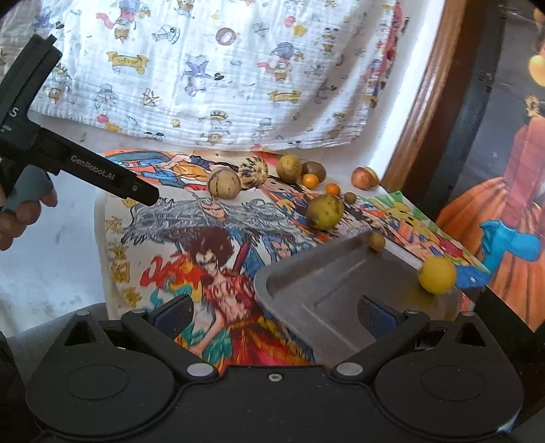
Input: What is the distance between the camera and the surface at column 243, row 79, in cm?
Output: Depth: 38.5cm.
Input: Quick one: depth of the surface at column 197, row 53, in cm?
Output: Roughly 31.9cm from the viewpoint.
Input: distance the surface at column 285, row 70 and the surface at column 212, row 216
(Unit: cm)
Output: Looks like 32.4cm.
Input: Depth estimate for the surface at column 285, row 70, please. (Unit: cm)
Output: I'd say 41.1cm.
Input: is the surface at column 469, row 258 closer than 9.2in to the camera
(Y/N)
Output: N
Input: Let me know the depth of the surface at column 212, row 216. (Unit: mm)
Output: I'd estimate 298mm.
